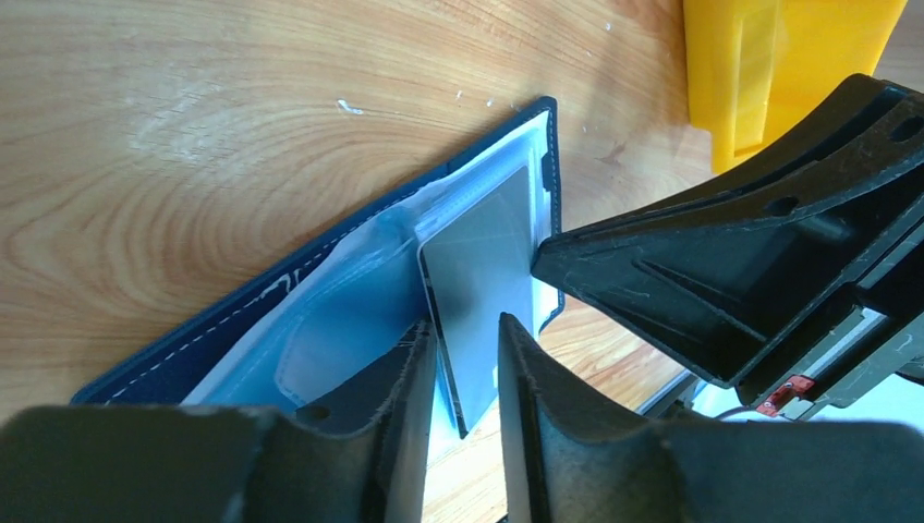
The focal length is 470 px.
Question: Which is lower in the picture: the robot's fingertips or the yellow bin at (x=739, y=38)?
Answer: the robot's fingertips

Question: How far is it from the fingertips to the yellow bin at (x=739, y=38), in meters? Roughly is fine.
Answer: 0.17 m

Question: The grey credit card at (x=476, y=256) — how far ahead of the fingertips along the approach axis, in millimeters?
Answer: 17 mm

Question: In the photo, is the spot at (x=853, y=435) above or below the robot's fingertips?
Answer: below

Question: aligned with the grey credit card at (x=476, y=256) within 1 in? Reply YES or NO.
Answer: YES

